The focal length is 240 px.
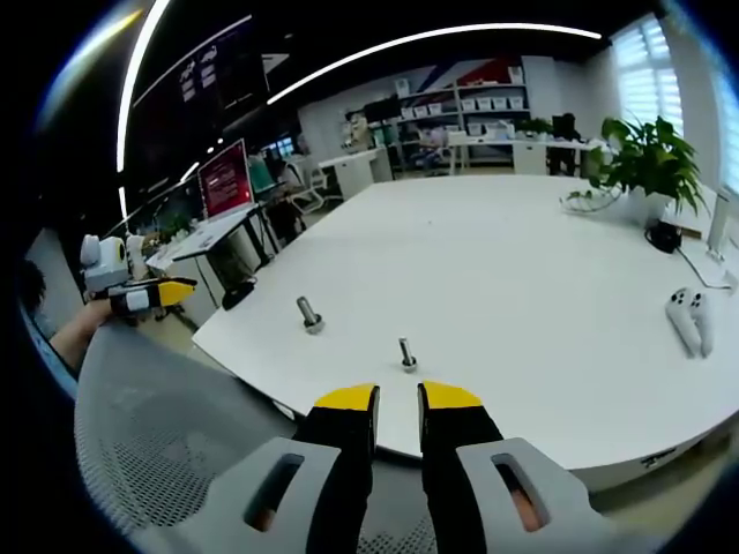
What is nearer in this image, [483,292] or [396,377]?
[396,377]

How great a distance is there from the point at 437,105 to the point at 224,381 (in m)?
6.008

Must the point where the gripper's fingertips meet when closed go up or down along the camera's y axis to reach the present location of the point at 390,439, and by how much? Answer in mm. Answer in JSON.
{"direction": "down", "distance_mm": 132}

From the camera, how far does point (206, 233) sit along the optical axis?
71.9 centimetres

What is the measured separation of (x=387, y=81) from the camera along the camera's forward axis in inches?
180.10

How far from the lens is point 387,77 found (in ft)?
14.805

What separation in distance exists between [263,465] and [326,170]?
4.750 metres

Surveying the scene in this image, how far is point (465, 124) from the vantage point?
441.8 centimetres

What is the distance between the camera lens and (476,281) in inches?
17.40

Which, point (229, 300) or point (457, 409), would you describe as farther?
point (229, 300)

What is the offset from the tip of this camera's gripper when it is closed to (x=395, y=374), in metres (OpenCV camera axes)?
(-0.001, 0.077, 0.190)

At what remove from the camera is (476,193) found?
0.864 meters

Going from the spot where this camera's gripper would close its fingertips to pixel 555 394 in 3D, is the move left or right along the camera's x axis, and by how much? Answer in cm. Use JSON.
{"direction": "right", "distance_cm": 19.5}

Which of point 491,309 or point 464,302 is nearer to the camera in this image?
point 491,309

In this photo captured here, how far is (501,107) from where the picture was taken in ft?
12.578

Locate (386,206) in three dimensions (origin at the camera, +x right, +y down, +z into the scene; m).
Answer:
(-0.007, -0.287, 0.950)

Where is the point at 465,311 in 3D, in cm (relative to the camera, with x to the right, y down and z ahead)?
(12.8, 5.4, 38.6)

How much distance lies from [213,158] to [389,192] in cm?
82.6

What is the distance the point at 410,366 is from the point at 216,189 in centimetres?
97.6

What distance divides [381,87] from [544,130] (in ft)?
14.017

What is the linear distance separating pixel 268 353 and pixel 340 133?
6638 millimetres

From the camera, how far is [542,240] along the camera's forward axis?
504mm

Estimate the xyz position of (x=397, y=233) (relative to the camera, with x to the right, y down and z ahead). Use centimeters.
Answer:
(2.8, -12.7, 69.3)

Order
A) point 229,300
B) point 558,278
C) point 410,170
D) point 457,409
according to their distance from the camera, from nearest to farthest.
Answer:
point 457,409 → point 558,278 → point 229,300 → point 410,170

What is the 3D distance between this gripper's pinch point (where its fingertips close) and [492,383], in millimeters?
201

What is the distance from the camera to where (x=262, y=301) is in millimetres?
557

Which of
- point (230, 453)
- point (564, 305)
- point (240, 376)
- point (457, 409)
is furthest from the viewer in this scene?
point (240, 376)
